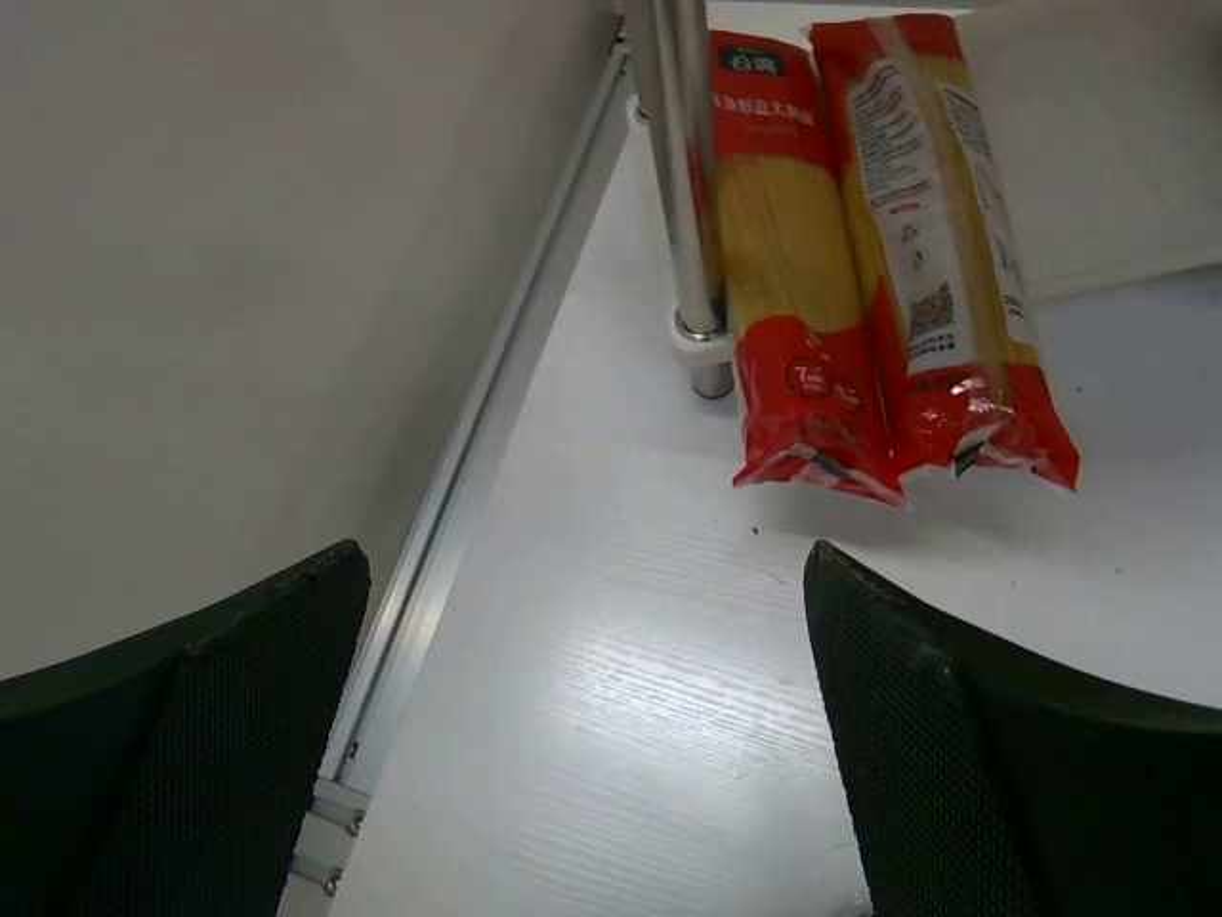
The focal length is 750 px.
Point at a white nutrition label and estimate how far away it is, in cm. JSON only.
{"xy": [898, 157], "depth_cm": 36.7}
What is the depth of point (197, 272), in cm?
31.3
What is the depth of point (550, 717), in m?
0.390
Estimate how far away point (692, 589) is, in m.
0.404
